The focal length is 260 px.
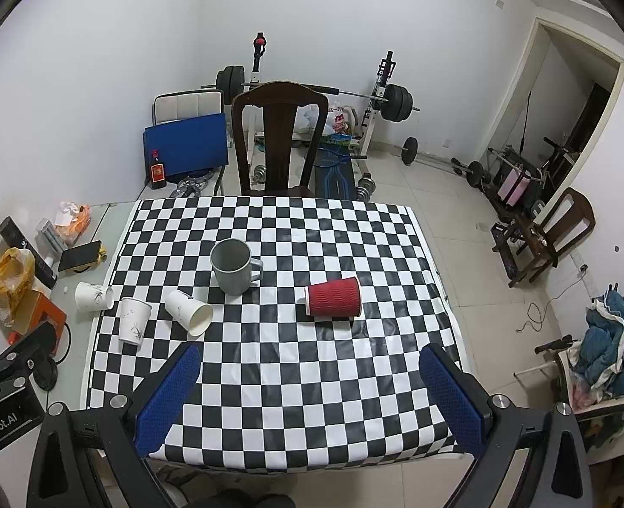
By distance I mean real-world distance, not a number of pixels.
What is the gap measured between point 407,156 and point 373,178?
611mm

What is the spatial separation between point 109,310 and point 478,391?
0.694 metres

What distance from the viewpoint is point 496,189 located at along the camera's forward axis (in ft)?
8.138

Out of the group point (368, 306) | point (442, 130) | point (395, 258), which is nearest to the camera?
point (368, 306)

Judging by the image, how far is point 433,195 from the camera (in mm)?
2269

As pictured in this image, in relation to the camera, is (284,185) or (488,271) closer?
(284,185)

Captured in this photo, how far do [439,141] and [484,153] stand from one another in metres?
0.644

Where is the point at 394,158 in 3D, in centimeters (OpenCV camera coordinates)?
(87.8, -102.6, 258.0)

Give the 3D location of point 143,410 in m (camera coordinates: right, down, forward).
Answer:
(-0.057, 0.051, 0.063)

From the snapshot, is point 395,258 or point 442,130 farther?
point 442,130

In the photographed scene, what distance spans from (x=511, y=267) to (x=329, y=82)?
7.464 ft

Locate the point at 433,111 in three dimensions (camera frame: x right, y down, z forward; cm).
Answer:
(124.0, -147.4, 219.7)

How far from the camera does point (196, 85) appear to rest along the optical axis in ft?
5.561

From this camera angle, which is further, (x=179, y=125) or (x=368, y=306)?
(x=179, y=125)

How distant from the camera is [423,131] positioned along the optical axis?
7.882 ft

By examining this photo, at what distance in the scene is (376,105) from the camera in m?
1.907

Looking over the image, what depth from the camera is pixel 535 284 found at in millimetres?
1797

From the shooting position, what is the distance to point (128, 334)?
418mm

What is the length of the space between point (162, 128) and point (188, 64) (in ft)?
2.688

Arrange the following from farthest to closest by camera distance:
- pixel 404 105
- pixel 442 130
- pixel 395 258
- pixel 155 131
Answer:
pixel 442 130, pixel 404 105, pixel 155 131, pixel 395 258

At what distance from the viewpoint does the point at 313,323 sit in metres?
0.557

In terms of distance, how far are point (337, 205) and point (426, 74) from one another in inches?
83.94

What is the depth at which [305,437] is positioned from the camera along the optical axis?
0.404 m
